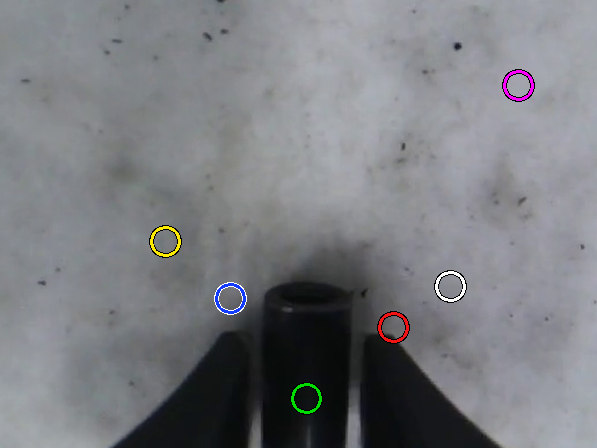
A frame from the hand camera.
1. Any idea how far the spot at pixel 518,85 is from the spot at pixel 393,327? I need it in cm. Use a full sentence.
The spot at pixel 518,85 and the spot at pixel 393,327 sit about 5.8cm from each other.
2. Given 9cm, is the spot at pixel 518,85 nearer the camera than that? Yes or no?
No
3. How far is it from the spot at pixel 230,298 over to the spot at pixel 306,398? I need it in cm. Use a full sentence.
In the real scene, the spot at pixel 230,298 and the spot at pixel 306,398 are separated by 2.7cm, point to point.
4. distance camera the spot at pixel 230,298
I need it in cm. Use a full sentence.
The estimated depth of the spot at pixel 230,298 from the camera is 12.0cm.
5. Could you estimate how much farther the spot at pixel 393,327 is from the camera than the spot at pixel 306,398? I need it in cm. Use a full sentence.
The depth gap between the spot at pixel 306,398 and the farther spot at pixel 393,327 is 2.2cm.
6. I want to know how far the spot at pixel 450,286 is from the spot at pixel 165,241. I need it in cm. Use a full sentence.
The spot at pixel 450,286 and the spot at pixel 165,241 are 6.2cm apart.
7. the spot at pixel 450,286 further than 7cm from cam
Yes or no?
Yes
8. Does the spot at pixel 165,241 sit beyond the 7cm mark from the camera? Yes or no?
Yes
